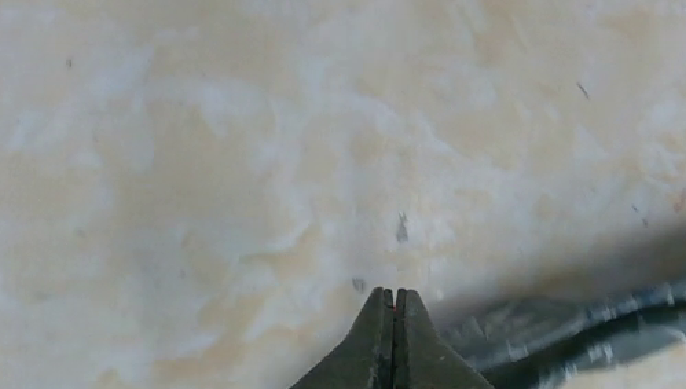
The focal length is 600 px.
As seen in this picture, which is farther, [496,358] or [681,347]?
[681,347]

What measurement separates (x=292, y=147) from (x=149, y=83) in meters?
0.049

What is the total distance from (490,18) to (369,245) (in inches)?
3.71

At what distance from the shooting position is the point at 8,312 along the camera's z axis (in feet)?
0.617

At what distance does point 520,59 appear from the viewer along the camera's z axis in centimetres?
22.1

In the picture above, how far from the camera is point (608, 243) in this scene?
0.234 m

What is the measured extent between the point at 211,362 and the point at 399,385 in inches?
4.82

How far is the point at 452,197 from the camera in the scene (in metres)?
0.218

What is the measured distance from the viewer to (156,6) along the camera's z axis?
0.193 m

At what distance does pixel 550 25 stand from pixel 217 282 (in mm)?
154

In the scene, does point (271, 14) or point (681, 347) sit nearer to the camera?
point (271, 14)

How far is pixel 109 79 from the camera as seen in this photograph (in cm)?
19.1

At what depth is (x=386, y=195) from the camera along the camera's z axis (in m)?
0.213

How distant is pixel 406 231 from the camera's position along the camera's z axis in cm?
21.5

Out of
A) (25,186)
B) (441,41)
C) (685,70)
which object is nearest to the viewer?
(25,186)

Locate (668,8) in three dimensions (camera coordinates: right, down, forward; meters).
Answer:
(0.133, -0.076, 0.235)

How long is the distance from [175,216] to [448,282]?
0.100 m

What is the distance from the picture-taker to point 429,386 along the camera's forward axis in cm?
8.8

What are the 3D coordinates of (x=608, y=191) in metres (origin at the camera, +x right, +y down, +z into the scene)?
(0.108, -0.001, 0.233)

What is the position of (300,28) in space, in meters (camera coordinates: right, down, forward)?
(-0.014, -0.055, 0.203)

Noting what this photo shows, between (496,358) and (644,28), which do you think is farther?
(644,28)

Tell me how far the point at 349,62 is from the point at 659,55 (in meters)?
0.130

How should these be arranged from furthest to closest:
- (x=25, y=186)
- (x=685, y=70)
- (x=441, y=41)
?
(x=685, y=70) → (x=441, y=41) → (x=25, y=186)
